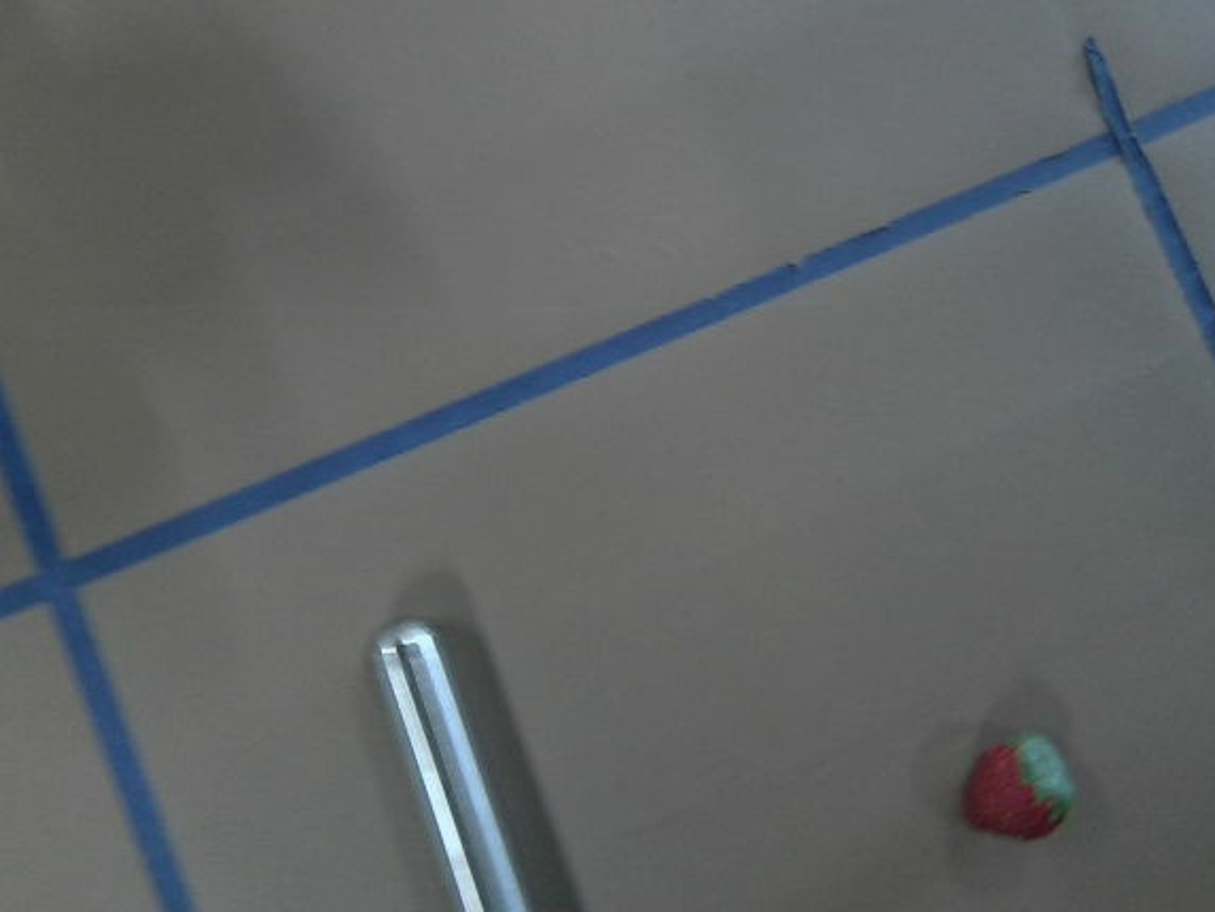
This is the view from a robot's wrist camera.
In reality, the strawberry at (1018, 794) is 0.033m wide.
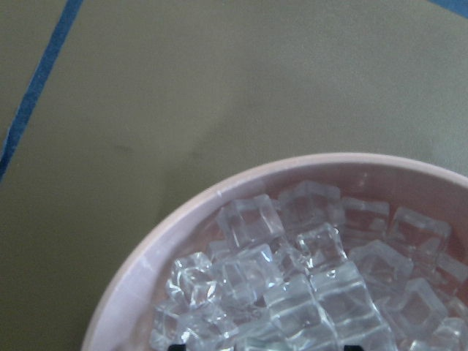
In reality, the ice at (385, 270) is 0.023m wide.
